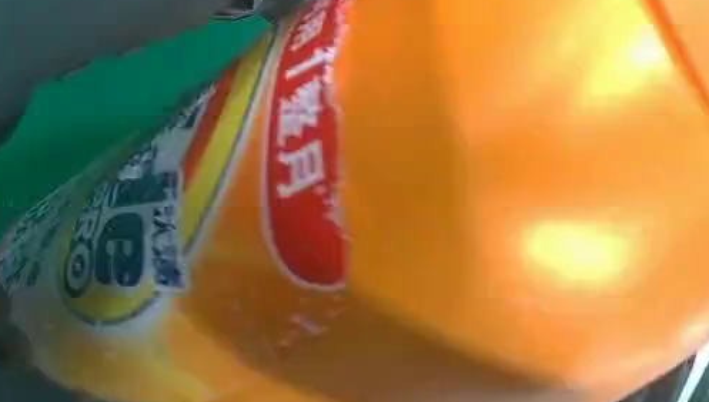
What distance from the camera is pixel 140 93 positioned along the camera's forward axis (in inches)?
11.09

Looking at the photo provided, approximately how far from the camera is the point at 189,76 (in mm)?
296

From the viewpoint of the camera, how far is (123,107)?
27.6cm

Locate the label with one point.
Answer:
(297, 176)

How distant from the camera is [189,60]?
296mm
